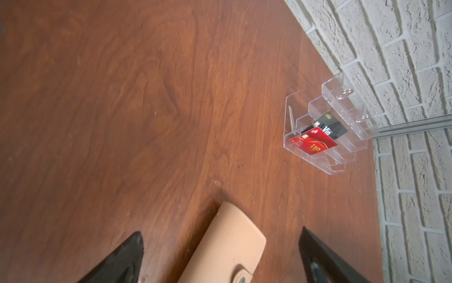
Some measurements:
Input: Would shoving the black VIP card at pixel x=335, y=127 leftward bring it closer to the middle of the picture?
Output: yes
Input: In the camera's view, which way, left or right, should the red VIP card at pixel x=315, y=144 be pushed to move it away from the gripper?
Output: right
